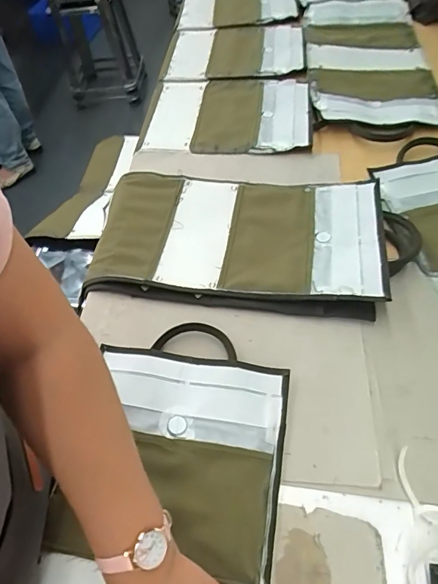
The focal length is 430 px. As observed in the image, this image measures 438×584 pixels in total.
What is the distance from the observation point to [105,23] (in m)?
2.243

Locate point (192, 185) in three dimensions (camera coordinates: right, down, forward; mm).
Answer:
(-43, -176, 709)

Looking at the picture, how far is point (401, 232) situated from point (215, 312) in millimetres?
294

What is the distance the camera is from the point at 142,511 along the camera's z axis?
1.070ft

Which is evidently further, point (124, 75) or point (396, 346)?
point (124, 75)

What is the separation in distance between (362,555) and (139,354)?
12.17 inches

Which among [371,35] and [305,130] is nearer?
[305,130]

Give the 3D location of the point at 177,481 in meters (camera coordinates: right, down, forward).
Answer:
(-0.042, 0.192, 0.437)

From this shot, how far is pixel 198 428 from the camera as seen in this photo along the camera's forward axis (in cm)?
47.0

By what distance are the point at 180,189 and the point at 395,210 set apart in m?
0.335

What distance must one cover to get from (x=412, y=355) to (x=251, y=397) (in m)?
0.202

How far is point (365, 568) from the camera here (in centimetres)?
39.1

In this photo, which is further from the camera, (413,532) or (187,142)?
(187,142)

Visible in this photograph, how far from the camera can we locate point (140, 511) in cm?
32.5

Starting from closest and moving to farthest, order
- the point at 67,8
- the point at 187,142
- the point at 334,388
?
the point at 334,388 < the point at 187,142 < the point at 67,8

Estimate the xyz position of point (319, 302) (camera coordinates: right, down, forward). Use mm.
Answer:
(127, 13, 549)

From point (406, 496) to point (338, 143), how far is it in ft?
2.000

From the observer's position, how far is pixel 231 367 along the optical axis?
19.79 inches

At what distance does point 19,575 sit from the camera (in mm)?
327

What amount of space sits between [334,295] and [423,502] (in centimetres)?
24.1

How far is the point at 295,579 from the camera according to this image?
391mm

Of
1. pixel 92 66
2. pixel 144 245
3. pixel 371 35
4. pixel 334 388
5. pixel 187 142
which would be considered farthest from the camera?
pixel 92 66

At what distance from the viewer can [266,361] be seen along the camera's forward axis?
513mm
